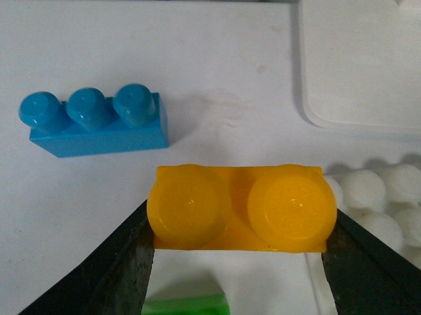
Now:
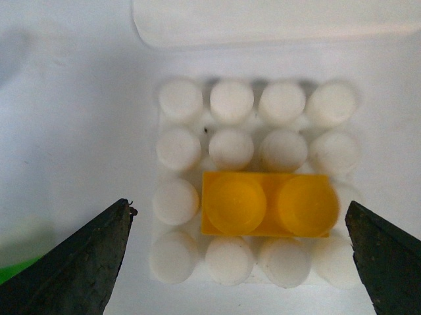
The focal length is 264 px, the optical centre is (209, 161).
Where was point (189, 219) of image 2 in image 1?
hidden
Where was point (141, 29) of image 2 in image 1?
[311, 110]
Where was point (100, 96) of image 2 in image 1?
[268, 160]
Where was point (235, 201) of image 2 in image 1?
out of view
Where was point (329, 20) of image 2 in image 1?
out of view
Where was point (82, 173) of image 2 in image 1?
hidden
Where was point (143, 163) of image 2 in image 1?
hidden
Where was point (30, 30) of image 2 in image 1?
[207, 94]
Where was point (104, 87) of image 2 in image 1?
[271, 153]
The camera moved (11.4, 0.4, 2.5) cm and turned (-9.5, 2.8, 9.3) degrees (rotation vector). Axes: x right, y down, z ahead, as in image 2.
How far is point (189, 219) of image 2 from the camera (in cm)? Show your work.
Same point in image 1: hidden, so can't triangulate
Estimated depth ≈ 15.2 cm
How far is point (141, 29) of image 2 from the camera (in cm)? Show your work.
Same point in image 1: (311, 110)
Lens distortion: small
Corrected for the turn = (311, 110) rotated by (9.5, -2.8, -9.3) degrees = (288, 48)
Parallax in x = 288 - 141 = 147 px
Pixels from centre = 288 - 209 = 79 px
Depth = (focal length * move right - pixels from centre * move ahead) / parallax = (264 * 11.4 - 79 * 2.5) / 147 = (3009.6 - 197.5) / 147 = 2812.1 / 147 = 19.1 cm
